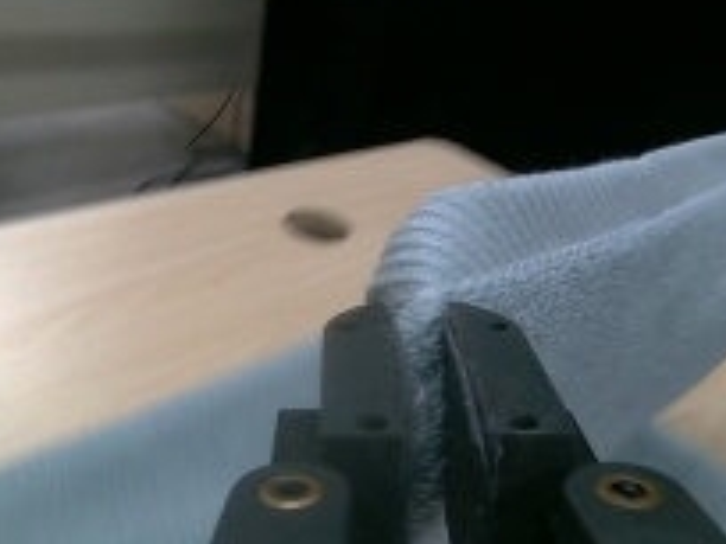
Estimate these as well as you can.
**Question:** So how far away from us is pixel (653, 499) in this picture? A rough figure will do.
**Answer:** 7 centimeters

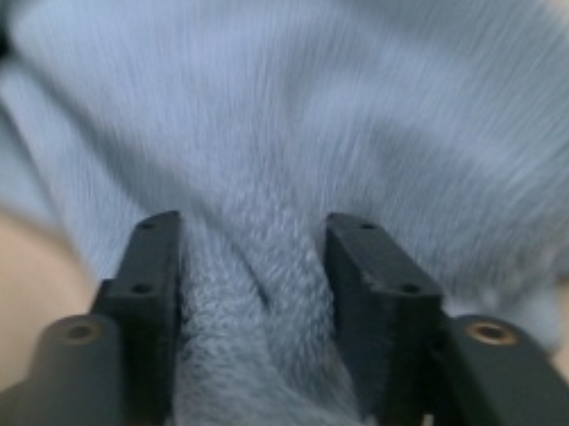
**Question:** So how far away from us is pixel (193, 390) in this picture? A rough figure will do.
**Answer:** 9 centimeters

